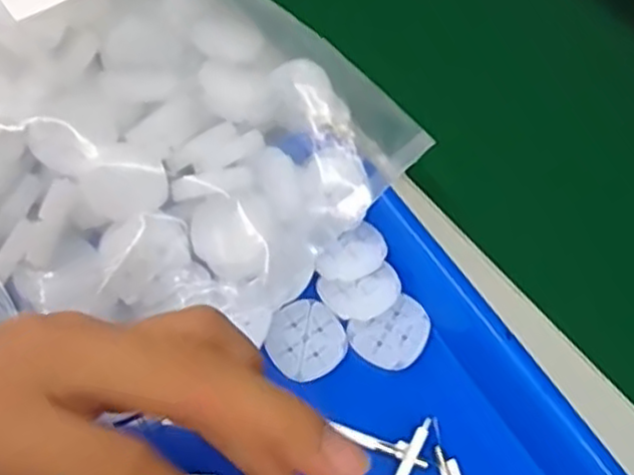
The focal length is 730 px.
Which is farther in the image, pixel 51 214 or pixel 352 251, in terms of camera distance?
pixel 352 251

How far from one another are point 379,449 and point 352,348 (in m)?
0.047

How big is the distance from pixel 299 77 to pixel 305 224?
0.245 ft

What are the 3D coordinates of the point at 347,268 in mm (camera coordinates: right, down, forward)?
(14, 14, 342)

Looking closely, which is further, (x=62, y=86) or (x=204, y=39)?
(x=204, y=39)

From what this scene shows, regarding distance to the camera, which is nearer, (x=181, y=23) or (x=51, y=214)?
(x=51, y=214)

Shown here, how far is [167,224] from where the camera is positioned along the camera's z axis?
301 millimetres

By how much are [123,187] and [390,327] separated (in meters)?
0.136

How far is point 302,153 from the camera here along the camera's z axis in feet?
1.167

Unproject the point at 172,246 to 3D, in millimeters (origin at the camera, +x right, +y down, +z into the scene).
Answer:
(-61, 4, 304)

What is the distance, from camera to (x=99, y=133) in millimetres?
321

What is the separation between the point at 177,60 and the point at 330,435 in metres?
0.228

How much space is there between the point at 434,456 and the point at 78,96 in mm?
221

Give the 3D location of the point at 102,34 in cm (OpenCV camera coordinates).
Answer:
(-10.1, -9.6, 34.2)

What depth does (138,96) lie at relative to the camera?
329mm

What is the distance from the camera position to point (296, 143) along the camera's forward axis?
356 millimetres

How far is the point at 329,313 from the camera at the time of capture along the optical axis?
1.114 ft

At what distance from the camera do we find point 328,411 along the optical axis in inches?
12.87

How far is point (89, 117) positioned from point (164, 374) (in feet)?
0.571

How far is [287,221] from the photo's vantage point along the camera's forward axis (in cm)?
33.5

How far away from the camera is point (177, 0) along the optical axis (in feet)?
1.199
